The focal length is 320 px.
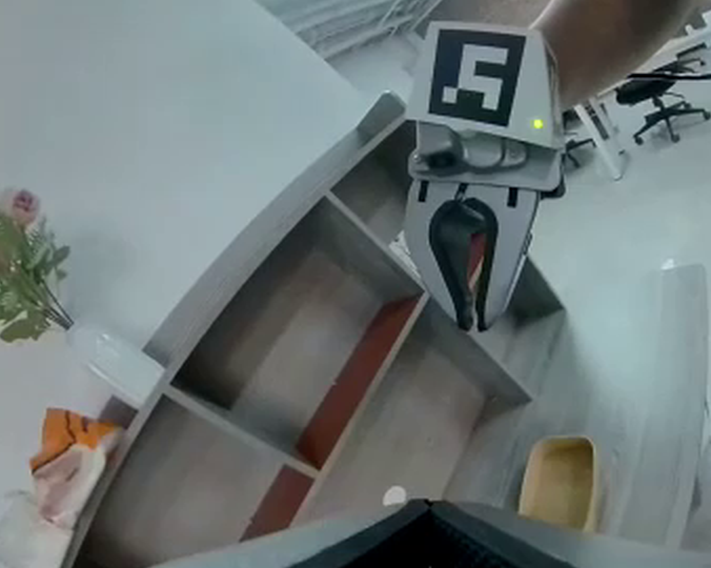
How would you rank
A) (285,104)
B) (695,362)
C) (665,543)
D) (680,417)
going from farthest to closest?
1. (285,104)
2. (695,362)
3. (680,417)
4. (665,543)

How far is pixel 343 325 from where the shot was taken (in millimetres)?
553

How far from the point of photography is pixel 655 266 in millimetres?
1209

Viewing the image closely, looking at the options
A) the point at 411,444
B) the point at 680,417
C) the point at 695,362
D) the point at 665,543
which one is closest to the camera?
the point at 665,543

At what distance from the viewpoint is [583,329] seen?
1.838 feet

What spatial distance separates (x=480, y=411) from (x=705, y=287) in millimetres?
538

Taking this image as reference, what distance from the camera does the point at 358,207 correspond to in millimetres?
612

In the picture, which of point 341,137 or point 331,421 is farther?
point 341,137

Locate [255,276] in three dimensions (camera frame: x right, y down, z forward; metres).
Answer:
(-0.157, -0.014, 0.512)

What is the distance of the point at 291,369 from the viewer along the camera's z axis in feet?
1.642

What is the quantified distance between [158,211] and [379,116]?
40.6cm

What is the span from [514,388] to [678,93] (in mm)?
3431

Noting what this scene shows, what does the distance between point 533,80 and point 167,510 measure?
60.9cm

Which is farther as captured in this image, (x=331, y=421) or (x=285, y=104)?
(x=285, y=104)

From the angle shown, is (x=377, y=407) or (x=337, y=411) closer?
(x=337, y=411)

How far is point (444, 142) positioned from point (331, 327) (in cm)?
39.9

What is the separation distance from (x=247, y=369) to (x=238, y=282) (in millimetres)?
168

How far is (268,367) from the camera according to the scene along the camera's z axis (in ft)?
1.599

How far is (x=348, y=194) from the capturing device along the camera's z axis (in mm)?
609

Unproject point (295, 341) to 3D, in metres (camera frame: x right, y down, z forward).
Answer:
(-0.098, 0.091, 0.514)

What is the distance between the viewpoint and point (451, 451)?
1.898ft

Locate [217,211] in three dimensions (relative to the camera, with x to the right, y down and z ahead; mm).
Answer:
(-217, -117, 506)

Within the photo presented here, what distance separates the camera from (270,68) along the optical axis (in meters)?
0.605
